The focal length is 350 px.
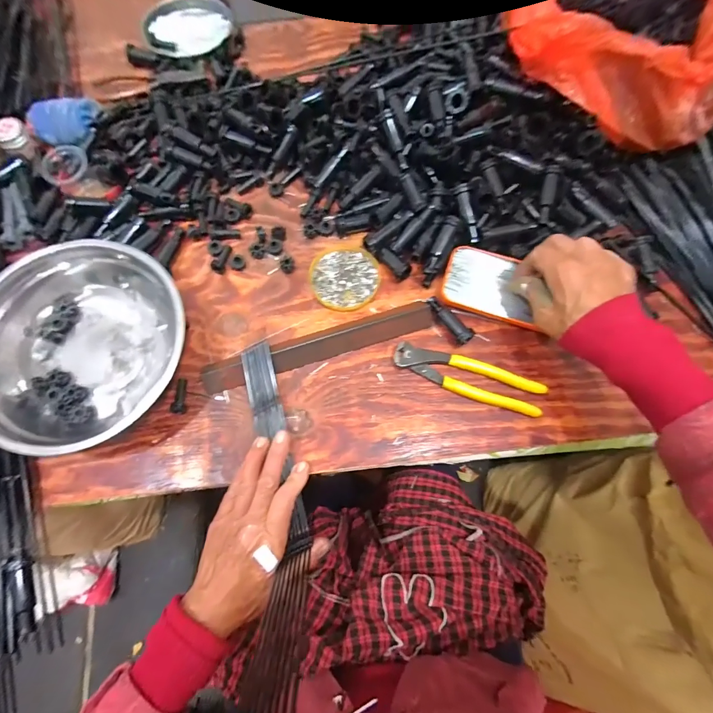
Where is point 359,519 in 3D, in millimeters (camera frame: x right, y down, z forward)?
(3, 310, 654)

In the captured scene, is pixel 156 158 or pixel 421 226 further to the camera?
pixel 156 158

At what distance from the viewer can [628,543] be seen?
0.638 metres

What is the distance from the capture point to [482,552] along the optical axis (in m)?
0.491

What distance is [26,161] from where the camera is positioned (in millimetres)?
471

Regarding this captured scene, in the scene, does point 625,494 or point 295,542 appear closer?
point 295,542

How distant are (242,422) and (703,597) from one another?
60.9 cm

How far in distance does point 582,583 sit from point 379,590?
51.4cm

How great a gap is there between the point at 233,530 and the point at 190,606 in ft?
0.229

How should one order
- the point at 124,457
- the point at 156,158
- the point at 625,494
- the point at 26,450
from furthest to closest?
the point at 625,494 > the point at 156,158 > the point at 124,457 > the point at 26,450

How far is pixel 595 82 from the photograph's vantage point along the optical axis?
44.2cm

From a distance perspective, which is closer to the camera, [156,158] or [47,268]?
[47,268]

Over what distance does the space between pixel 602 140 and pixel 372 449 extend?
46.6 centimetres

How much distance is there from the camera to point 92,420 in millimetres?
368

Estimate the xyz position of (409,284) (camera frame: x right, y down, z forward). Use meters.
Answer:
(0.062, -0.087, 0.445)

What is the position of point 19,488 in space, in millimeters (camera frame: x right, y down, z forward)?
(-343, 134, 330)

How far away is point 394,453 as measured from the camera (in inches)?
14.85

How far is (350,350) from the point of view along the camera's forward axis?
1.361 feet

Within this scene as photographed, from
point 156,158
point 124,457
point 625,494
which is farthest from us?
point 625,494

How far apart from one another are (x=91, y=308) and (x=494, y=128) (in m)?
0.525

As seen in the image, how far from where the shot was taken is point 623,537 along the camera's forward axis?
25.35 inches

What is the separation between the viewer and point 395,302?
0.438 m

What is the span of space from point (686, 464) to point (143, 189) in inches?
24.02
